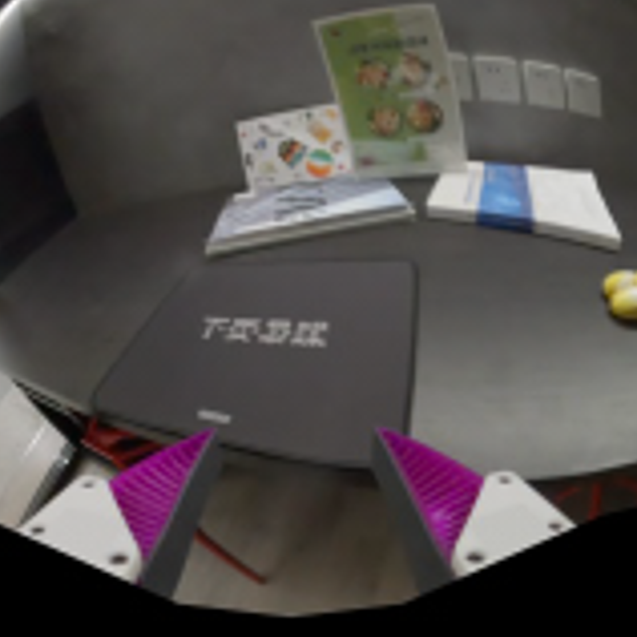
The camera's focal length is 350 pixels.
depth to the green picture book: 48.3 centimetres
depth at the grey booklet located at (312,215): 50.2 centimetres
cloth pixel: cloth not visible
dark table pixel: (122,251)
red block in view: no
